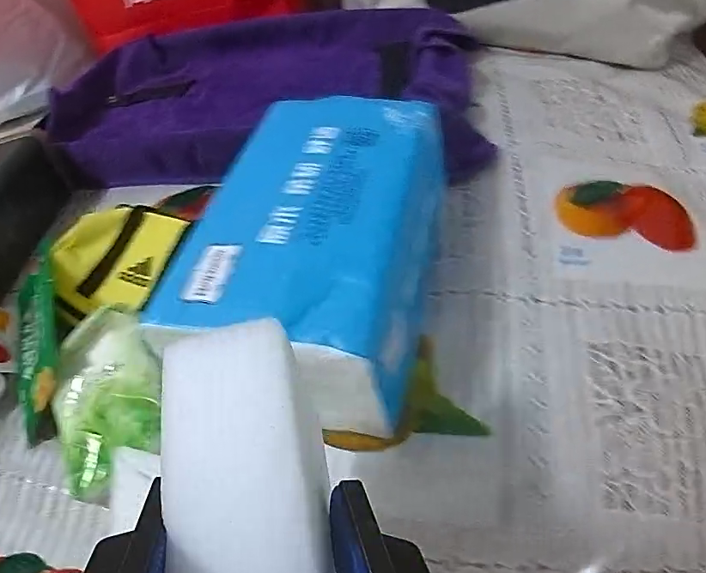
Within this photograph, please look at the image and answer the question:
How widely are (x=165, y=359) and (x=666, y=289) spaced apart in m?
0.225

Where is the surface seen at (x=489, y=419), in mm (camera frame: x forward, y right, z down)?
(193, 53, 49)

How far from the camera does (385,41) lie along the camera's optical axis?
0.420 metres

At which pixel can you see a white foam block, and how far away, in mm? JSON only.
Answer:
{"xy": [241, 506], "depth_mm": 85}

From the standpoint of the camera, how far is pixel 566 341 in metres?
0.213

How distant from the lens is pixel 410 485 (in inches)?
7.05

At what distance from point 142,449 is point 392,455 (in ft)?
0.300

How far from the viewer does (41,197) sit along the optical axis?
323 millimetres

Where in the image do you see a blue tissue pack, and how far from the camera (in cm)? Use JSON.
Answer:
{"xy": [314, 240], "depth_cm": 18.7}

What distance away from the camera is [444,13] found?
1.291 feet

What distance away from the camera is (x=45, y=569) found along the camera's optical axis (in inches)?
6.54

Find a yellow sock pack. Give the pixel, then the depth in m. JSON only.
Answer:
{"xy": [118, 264], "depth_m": 0.266}

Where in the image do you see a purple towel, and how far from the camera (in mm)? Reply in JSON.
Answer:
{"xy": [247, 93], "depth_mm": 407}

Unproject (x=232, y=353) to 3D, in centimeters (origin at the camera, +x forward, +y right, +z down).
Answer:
(10.5, -2.4, 1.4)

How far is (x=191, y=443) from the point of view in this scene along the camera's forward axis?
0.094 m

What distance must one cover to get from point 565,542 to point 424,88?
0.250 metres

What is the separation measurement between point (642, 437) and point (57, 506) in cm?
24.4

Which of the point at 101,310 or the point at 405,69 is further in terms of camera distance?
the point at 405,69

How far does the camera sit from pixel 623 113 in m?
0.330

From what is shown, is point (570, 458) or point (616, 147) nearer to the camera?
point (570, 458)

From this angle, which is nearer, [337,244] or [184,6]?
[337,244]
